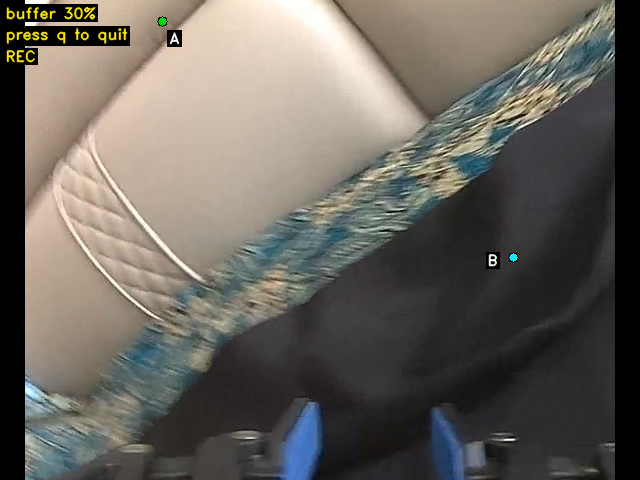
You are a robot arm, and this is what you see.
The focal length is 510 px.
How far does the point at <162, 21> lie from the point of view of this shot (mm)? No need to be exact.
503 millimetres

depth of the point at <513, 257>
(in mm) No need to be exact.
203 millimetres

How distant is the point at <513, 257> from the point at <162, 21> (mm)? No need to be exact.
462 millimetres

